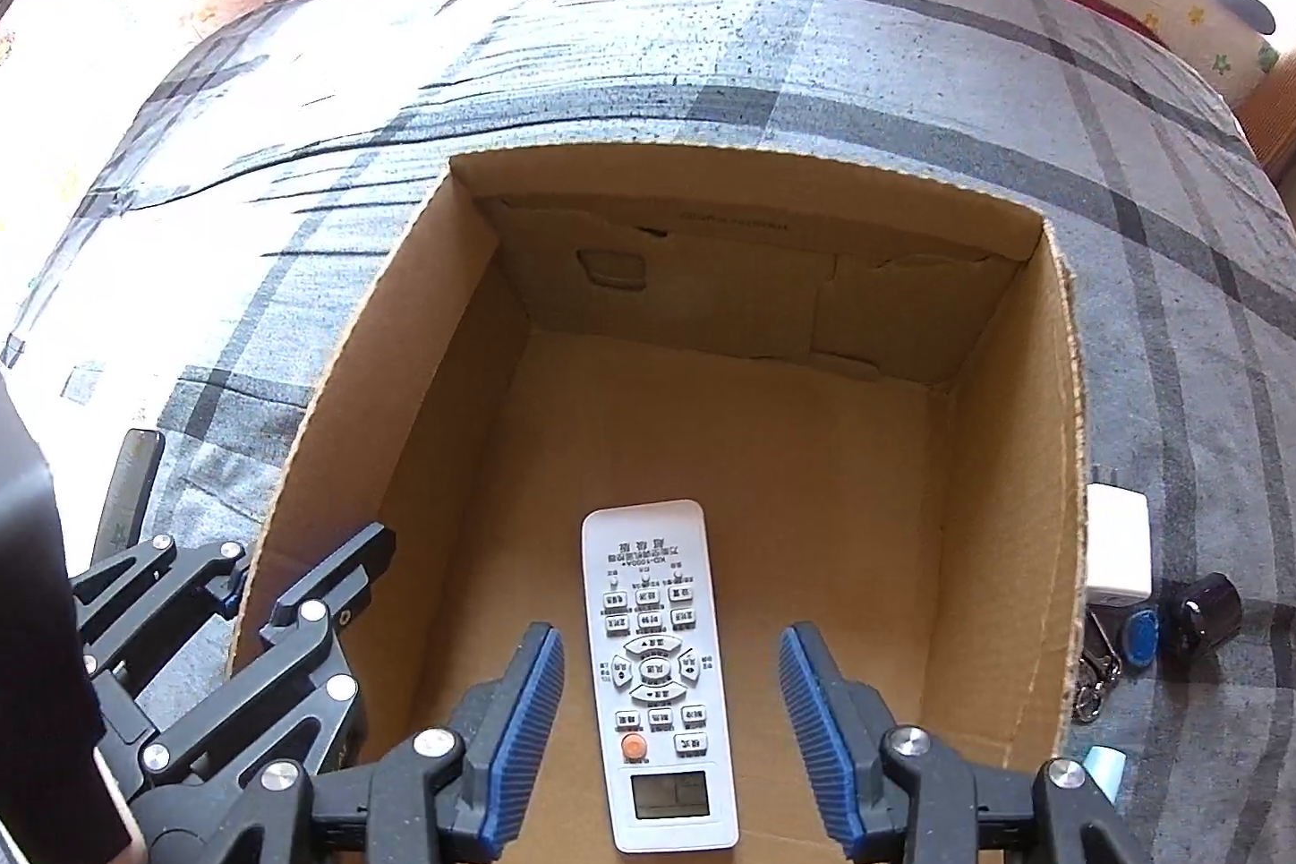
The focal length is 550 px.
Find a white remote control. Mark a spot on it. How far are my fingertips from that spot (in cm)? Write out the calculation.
Where the fingertips would meet: pixel (679, 646), depth ~ 12.9 cm
White remote control: pixel (647, 558), depth ~ 20.1 cm
Forward = object depth - fingertip depth = 20.1 - 12.9 = 7.2 cm
Right of the fingertips ~ -1.1 cm
Down from the fingertips ~ -1.3 cm
Straight-line distance = sqrt(forward**2 + right**2 + down**2) = sqrt(7.2**2 + (-1.1)**2 + (-1.3)**2) = 7.4 cm
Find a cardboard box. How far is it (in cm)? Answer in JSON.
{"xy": [836, 355], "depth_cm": 23.5}
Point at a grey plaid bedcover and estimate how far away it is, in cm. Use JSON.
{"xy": [314, 121], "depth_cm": 39.9}
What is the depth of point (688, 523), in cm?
20.3
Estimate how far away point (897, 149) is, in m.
0.29
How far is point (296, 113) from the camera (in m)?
0.42
